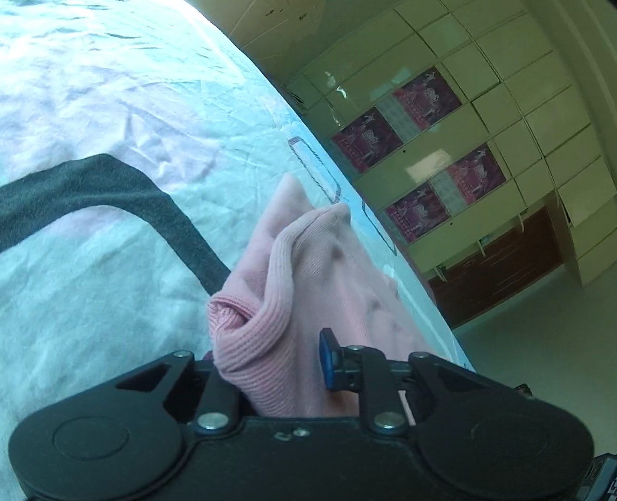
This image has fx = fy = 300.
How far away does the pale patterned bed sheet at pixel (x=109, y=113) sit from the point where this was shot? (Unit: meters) 0.125 m
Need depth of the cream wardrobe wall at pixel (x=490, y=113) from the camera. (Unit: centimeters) 195.5 cm
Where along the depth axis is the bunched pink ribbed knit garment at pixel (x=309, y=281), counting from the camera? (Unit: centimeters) 18.2 cm
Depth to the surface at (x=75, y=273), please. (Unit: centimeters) 7.8 cm
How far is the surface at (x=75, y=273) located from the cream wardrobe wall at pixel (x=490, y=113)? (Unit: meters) 2.718 m
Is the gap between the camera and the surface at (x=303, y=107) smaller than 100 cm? No
